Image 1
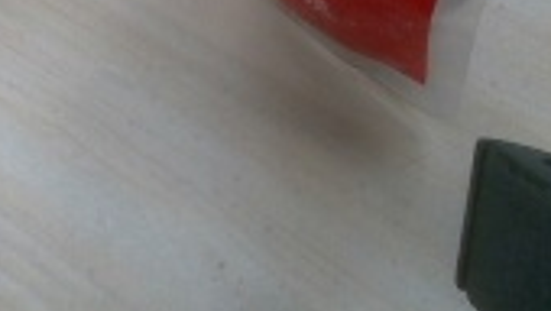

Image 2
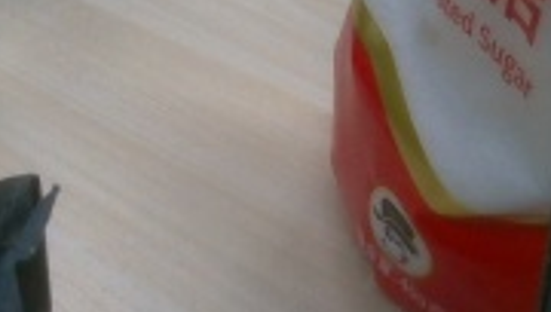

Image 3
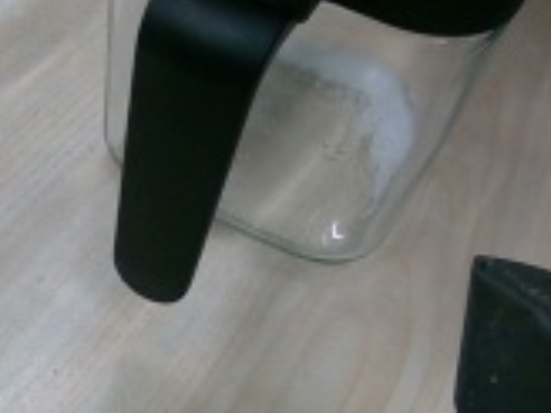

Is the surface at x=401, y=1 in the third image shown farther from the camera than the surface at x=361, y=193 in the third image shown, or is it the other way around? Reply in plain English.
That would be the surface at x=361, y=193 in the third image shown.
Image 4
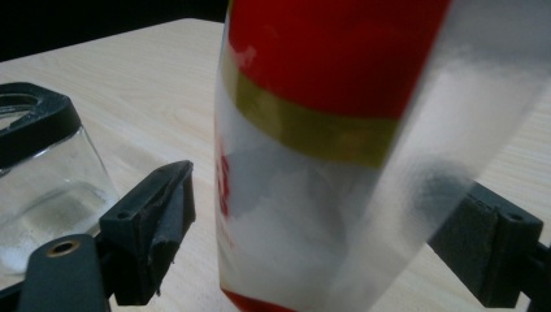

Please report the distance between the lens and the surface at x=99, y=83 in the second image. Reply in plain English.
The camera is 24.4 centimeters from the surface at x=99, y=83 in the second image.
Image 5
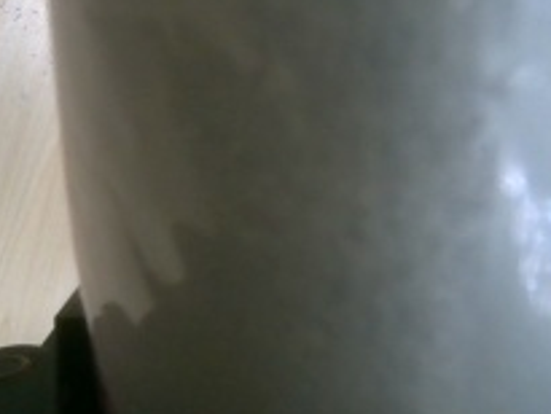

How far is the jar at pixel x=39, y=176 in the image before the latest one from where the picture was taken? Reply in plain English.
14.6 centimeters.
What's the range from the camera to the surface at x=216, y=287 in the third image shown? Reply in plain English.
Its depth is about 16.2 centimeters.
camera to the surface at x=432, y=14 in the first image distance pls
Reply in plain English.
About 13.2 centimeters.
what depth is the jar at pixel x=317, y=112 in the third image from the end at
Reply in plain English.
The depth is 13.8 centimeters.
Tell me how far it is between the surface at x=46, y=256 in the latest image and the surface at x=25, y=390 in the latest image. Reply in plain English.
Best guess: 28.8 centimeters.
